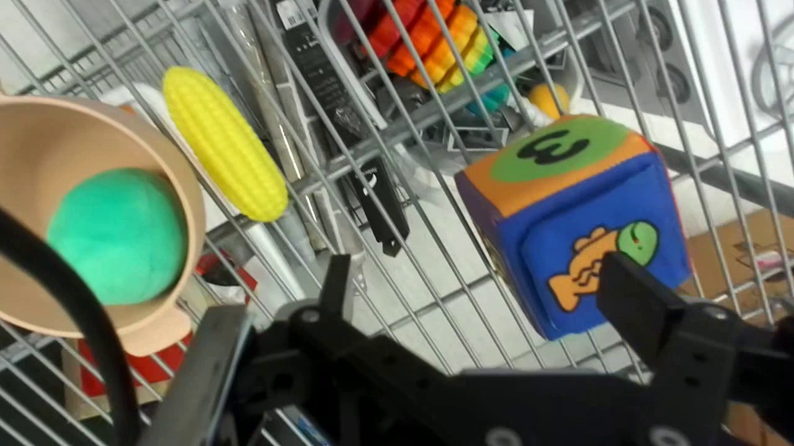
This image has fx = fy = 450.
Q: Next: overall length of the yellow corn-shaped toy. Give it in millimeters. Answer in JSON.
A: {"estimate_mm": 91}
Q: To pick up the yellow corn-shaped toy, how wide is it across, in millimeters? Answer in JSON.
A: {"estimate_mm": 31}
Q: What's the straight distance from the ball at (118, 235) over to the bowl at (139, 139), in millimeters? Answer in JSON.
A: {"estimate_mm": 45}
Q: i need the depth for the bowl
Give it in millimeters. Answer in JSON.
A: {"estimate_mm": 199}
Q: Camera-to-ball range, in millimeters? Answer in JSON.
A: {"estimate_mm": 206}
